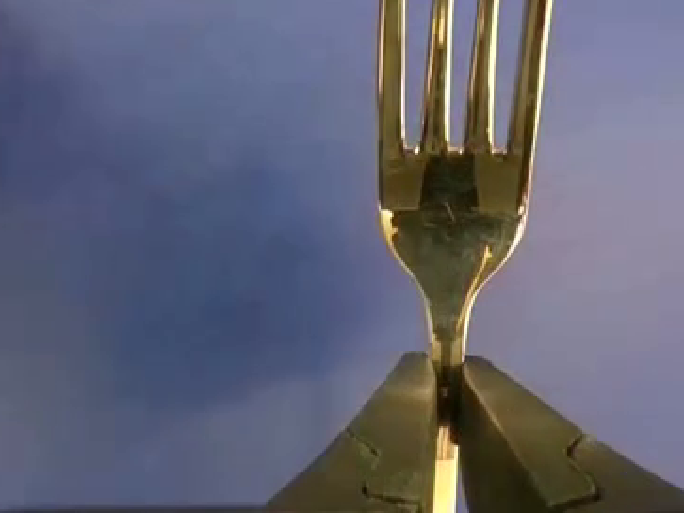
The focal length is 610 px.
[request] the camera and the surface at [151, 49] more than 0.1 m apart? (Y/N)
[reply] Y.
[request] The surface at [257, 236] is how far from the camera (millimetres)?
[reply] 206 mm, roughly.
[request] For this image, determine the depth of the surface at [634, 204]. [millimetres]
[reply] I'd say 230 mm.
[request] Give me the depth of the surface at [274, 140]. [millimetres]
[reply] It's about 206 mm away.
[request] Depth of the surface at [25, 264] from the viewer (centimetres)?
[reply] 19.4 cm from the camera.
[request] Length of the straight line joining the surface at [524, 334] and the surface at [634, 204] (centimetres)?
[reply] I get 6.8 cm.
